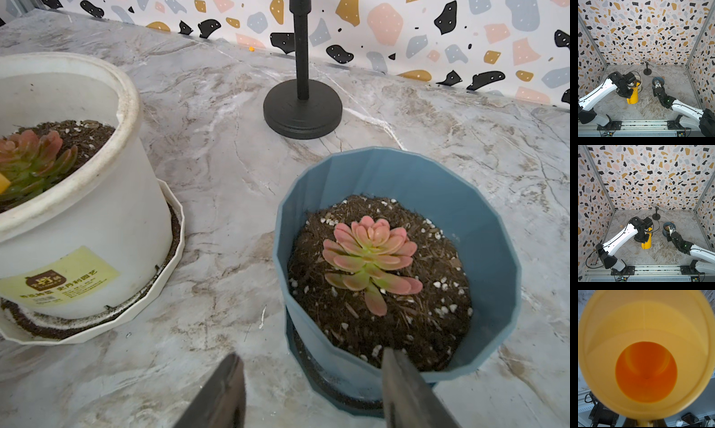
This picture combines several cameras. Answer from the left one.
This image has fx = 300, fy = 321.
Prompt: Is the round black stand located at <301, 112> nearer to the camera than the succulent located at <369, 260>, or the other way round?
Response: That would be the succulent.

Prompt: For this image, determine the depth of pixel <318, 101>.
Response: Roughly 405mm.

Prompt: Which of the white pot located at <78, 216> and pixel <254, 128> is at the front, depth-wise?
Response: Pretty sure it's the white pot located at <78, 216>.

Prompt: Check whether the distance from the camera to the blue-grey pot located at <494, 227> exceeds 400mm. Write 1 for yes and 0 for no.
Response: 0

